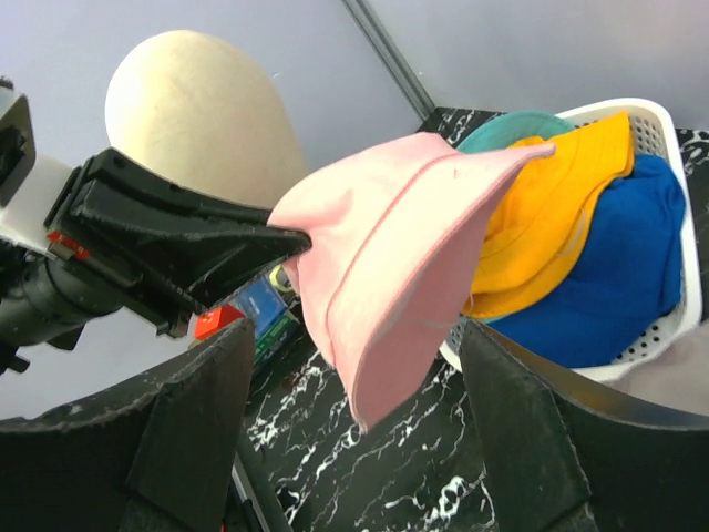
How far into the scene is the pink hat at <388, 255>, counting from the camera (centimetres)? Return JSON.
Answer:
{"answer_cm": 21.8}
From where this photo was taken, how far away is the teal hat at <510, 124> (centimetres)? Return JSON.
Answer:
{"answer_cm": 51.8}
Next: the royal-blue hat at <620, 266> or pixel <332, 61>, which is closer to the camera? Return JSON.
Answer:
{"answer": "royal-blue hat at <620, 266>"}
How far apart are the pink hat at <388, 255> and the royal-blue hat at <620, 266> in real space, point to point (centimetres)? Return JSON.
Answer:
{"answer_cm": 29.4}
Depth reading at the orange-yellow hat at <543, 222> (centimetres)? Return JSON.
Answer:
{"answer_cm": 44.7}
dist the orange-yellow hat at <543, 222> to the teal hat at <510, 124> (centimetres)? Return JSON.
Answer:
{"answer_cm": 14.4}
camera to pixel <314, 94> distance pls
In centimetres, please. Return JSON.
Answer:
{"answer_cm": 79.3}
